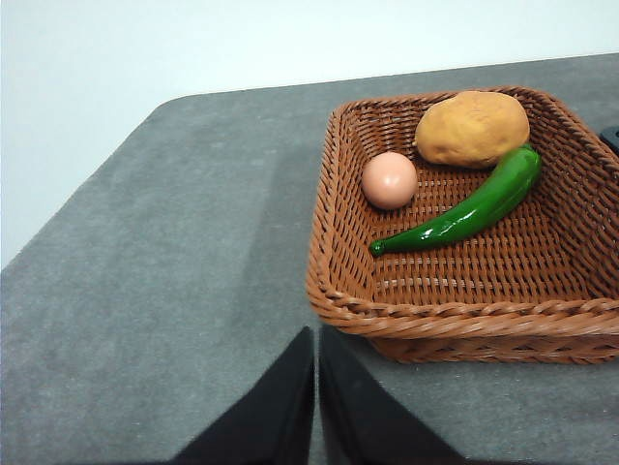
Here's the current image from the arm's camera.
Across, is the pale pink fruit at (391,179) bigger than 4 inches? Reply YES or NO.
NO
If you measured from the camera, would the orange-yellow fruit at (473,127) or the green pepper at (462,212) be closer?
The green pepper
The green pepper at (462,212) to the orange-yellow fruit at (473,127), how far? (Unit: inches) Roughly is fine.
Roughly 4 inches
